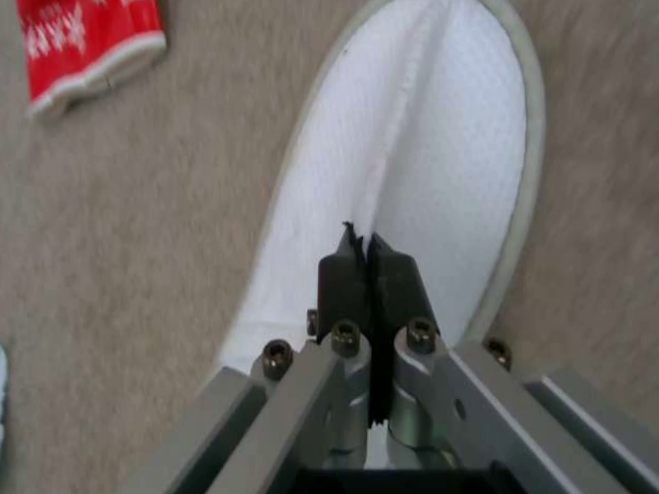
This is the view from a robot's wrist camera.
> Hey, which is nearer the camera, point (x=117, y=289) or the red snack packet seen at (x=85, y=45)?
point (x=117, y=289)
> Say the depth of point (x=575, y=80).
about 145 millimeters
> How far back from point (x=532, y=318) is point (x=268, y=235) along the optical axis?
about 48 millimeters
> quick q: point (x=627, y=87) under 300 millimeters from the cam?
yes
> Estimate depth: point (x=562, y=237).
about 135 millimeters
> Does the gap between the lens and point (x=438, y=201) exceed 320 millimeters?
no
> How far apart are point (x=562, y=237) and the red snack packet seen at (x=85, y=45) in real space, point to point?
about 349 millimeters
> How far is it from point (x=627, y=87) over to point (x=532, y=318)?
about 80 millimeters
